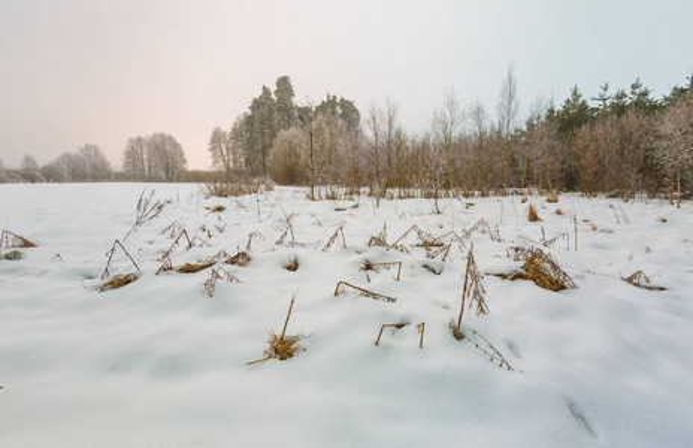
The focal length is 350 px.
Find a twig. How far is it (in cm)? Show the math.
Location: (362, 291)
Edge pixels: (336, 285), (396, 300)
Size in the image = sqrt((396 - 336)**2 + (300 - 285)**2) = 62 px
Real size ~ 67.2 cm
Distance from the camera = focal length * real size / size in the image = 350 * 67.2 / 62 = 379.4 cm
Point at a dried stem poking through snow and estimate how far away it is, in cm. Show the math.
Location: (281, 342)
Edge pixels: (263, 362), (294, 293)
Size in the image = sqrt((294 - 263)**2 + (362 - 293)**2) = 76 px
Real size ~ 59.1 cm
Distance from the camera = focal length * real size / size in the image = 350 * 59.1 / 76 = 272.2 cm
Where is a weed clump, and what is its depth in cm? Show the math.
Location: (542, 272)
Edge pixels: (502, 275), (575, 285)
Size in the image = sqrt((575 - 502)**2 + (285 - 275)**2) = 74 px
Real size ~ 84.2 cm
Distance from the camera = focal length * real size / size in the image = 350 * 84.2 / 74 = 398.2 cm
